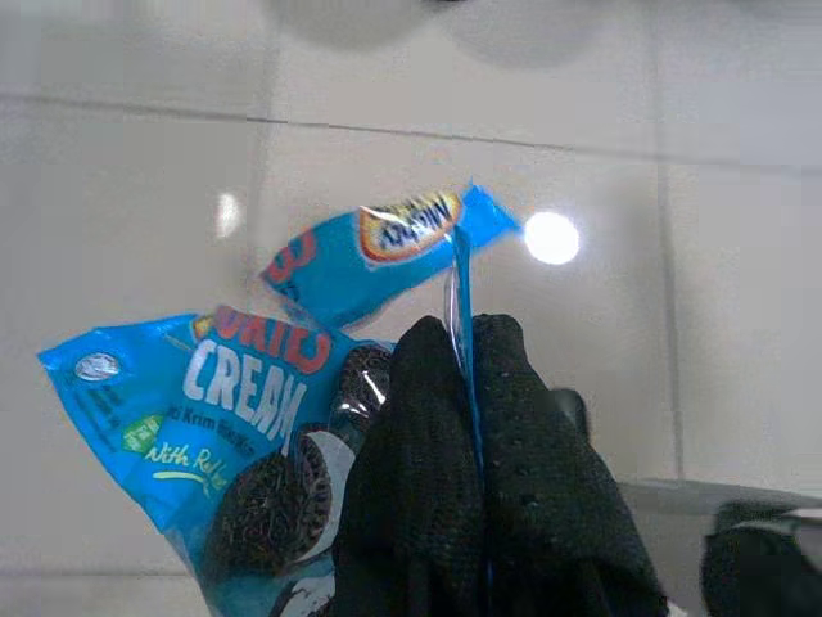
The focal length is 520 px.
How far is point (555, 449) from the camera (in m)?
0.06
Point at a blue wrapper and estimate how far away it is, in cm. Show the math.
Position in the image: (181, 401)
Edges: (190, 570), (199, 317)
Apparent span = √((199 - 190)² + (570 - 317)²) = 253 px
Actual span ≈ 7.2 cm
Depth = focal length · actual span / apparent span = 520 · 7.2 / 253 = 14.8 cm
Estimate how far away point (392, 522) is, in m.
0.06
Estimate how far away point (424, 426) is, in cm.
6.6
